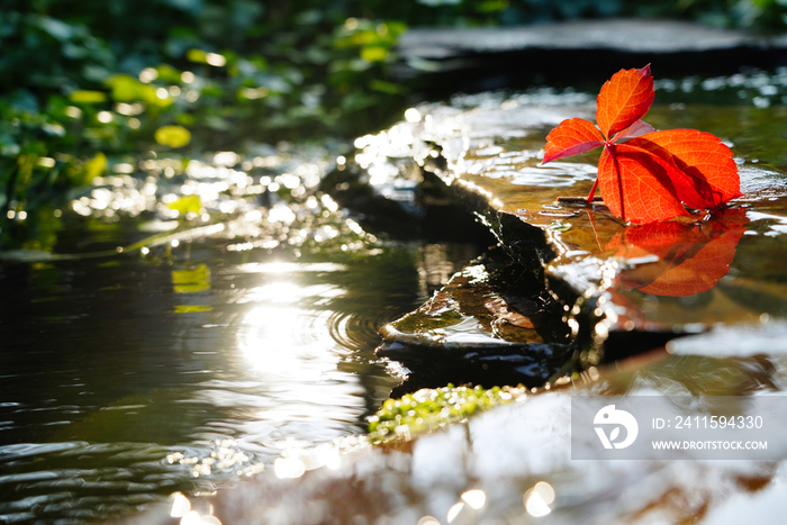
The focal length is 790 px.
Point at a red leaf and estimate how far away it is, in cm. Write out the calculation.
Position in the image: (647, 155)
Opposite edges: (570, 119), (727, 200)
Apparent span = √((727 − 570)² + (200 − 119)²) = 177 px
True span ≈ 9.7 cm
Distance from the camera = focal length × true span ÷ apparent span = 790 × 9.7 ÷ 177 = 43.3 cm
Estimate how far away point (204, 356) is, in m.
0.463
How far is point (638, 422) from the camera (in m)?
0.330
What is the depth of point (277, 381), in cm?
43.5
